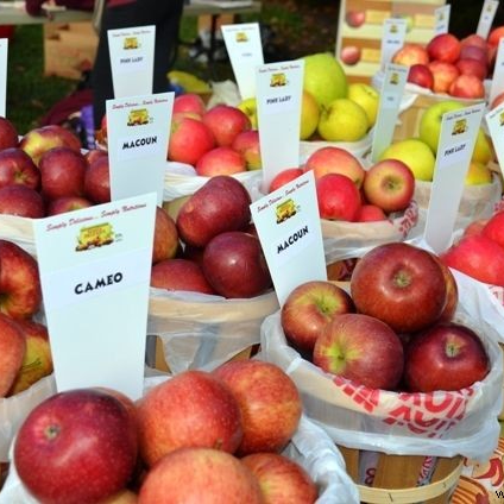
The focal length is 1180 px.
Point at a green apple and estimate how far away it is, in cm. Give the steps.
Location: (413, 157)
Endpoints: (390, 145), (433, 168)
Span in the image = √((433 - 390)² + (168 - 145)²) = 49 px
Actual span ≈ 6.4 cm
Depth = focal length · actual span / span in the image = 1180 · 6.4 / 49 = 154.1 cm
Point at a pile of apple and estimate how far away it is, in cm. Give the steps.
Location: (388, 323)
Endpoints: (283, 304), (480, 342)
Span in the image = √((480 - 283)² + (342 - 304)²) = 201 px
Actual span ≈ 18.0 cm
Depth = focal length · actual span / span in the image = 1180 · 18.0 / 201 = 105.7 cm
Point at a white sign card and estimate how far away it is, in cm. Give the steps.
Location: (98, 293)
Endpoints: (95, 385), (100, 205)
Span in the image = √((100 - 95)² + (385 - 205)²) = 180 px
Actual span ≈ 14.3 cm
Depth = focal length · actual span / span in the image = 1180 · 14.3 / 180 = 93.7 cm
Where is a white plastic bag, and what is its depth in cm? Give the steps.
Location: (395, 409)
Endpoints: (259, 357), (497, 428)
Span in the image = √((497 - 259)² + (428 - 357)²) = 248 px
Actual span ≈ 20.6 cm
Depth = focal length · actual span / span in the image = 1180 · 20.6 / 248 = 98.0 cm
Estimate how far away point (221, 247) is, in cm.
115.0
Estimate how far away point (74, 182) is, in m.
1.311
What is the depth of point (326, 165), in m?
1.433
